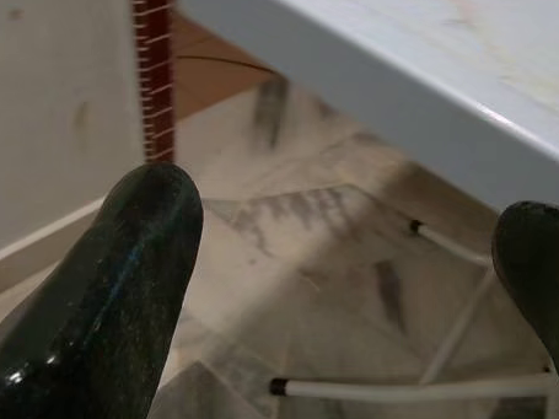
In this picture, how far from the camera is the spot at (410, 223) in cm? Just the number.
104.9
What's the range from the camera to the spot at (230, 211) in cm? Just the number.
103.2
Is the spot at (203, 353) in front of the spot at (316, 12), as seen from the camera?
No
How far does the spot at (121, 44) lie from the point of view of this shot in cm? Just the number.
76.6
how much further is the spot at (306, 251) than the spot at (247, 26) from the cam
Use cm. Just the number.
72.4
